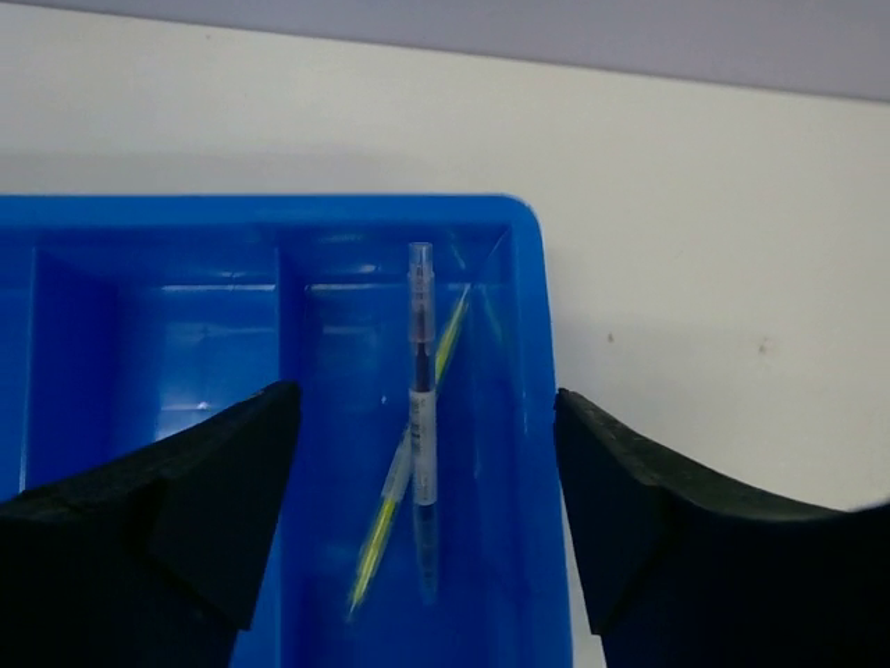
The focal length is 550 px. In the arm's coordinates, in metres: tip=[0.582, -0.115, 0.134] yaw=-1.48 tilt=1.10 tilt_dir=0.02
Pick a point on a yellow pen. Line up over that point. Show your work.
Yellow pen: pixel (399, 466)
Going straight down, the gripper lands at: (403, 421)
Offset right in the picture ~ -0.002 m
Offset up in the picture ~ -0.020 m
Picture right, in the arm's axes = (cos(yaw), sin(yaw)) = (cos(-1.48), sin(-1.48)) = (0.091, -0.996)
Picture up, in the arm's axes = (-sin(yaw), cos(yaw)) = (0.996, 0.091)
Move = offset right * picture right + offset up * picture up = -0.002 * (0.091, -0.996) + (-0.020) * (0.996, 0.091) = (-0.020, 0.000) m
Target = tip + move = (0.582, -0.115) + (-0.020, 0.000) = (0.562, -0.115) m
Distance to move = sqrt((-0.020)**2 + 0.000**2) = 0.02000 m
Lined up to begin with (within 0.02 m)? 0.02000 >= 0.02, so no
